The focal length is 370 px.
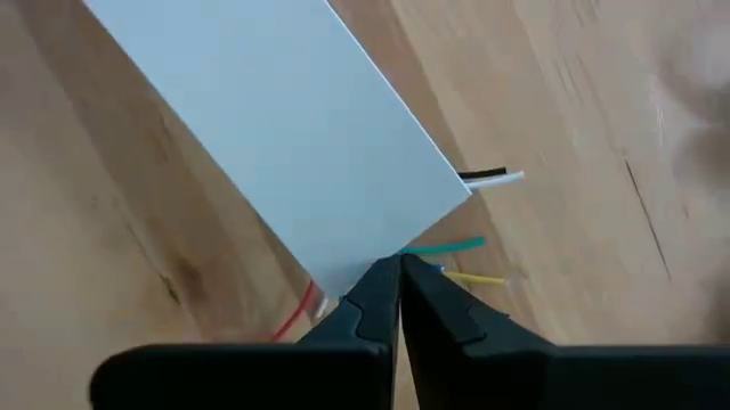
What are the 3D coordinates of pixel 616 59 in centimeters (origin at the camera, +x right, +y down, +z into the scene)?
(10.7, -6.2, 15.6)

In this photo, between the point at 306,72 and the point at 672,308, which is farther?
the point at 672,308

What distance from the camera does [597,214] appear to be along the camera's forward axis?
161 mm

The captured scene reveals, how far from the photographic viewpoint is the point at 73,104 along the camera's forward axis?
151 mm

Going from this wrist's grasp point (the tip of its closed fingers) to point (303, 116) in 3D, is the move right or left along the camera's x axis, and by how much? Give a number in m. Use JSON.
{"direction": "left", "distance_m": 0.027}

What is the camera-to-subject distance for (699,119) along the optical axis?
0.159m

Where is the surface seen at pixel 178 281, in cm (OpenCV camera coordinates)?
(-8.1, 3.3, 15.9)

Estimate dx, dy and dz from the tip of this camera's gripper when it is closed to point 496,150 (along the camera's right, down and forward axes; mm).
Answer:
(46, -42, 49)

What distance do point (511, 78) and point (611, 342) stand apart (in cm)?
12.8

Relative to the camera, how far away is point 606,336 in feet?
0.546

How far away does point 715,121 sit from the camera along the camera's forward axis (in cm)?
15.9

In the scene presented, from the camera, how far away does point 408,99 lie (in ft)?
0.508

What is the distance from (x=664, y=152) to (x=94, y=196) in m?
0.246

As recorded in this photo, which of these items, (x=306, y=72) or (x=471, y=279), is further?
(x=471, y=279)

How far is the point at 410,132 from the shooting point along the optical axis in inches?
3.92

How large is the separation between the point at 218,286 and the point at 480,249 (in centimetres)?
11.5

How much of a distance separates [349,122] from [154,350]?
7.6 centimetres

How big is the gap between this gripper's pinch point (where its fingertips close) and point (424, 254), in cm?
5.4

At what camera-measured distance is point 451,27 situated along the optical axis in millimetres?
153

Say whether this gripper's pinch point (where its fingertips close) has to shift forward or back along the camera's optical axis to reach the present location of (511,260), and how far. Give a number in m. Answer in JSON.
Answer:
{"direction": "forward", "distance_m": 0.053}

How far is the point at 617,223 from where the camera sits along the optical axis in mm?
162

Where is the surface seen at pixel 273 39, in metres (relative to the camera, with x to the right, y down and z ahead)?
(-0.024, -0.044, 0.096)

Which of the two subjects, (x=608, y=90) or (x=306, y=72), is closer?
(x=306, y=72)

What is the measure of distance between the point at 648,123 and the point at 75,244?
0.827 ft
